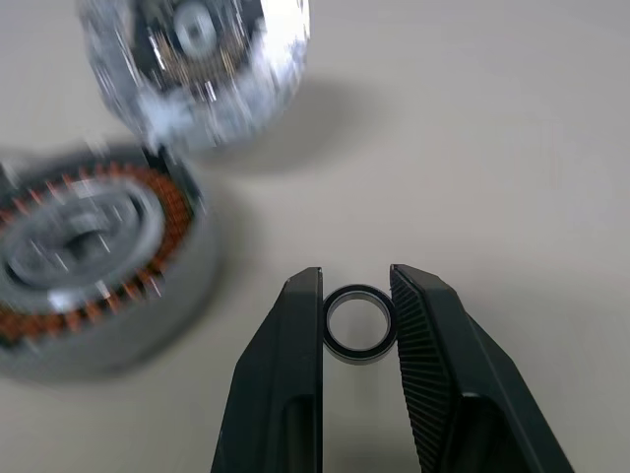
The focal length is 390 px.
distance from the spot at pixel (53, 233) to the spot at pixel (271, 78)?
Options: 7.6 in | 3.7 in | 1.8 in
3.7 in

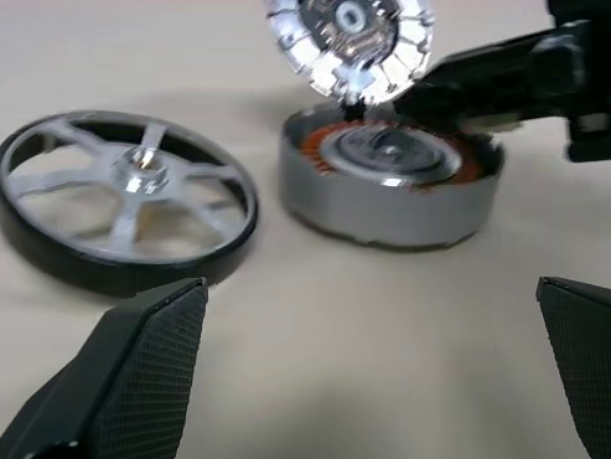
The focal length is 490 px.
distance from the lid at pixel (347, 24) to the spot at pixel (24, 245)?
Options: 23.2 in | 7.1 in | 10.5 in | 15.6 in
7.1 in

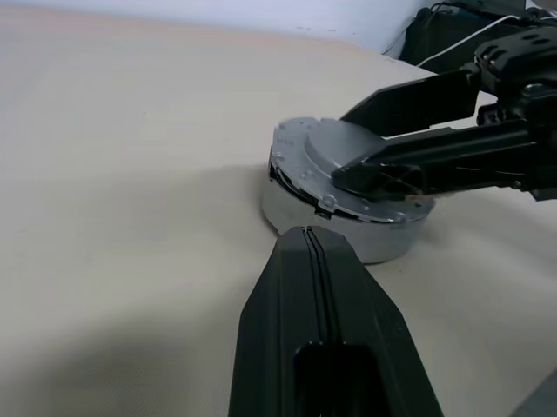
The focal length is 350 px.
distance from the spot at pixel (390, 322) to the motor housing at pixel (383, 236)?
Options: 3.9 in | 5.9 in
3.9 in

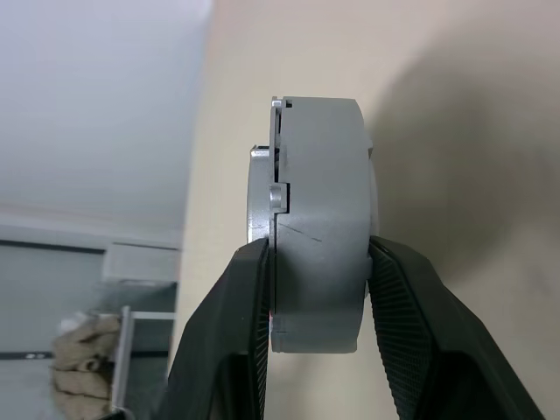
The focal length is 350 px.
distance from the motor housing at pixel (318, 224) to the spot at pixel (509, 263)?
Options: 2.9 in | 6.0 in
2.9 in

